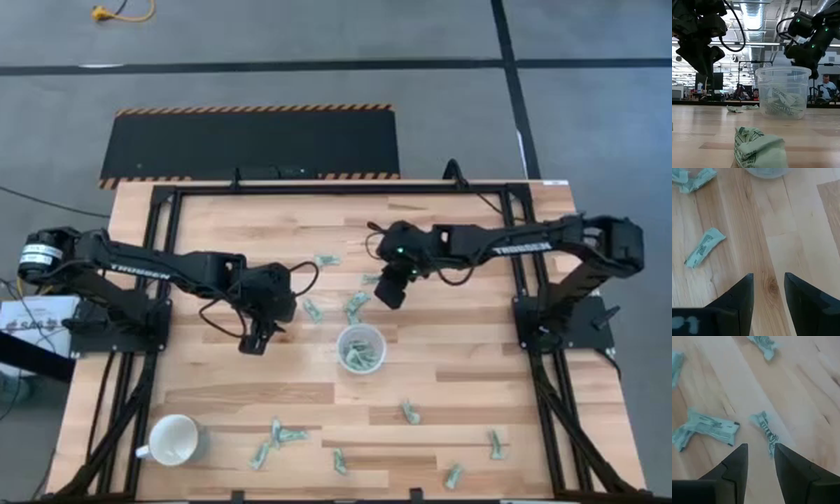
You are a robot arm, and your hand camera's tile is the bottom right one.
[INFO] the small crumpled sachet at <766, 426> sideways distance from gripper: 0.009 m right
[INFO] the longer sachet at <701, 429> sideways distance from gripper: 0.063 m left
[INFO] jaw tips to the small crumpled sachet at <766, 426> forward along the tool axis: 0.054 m
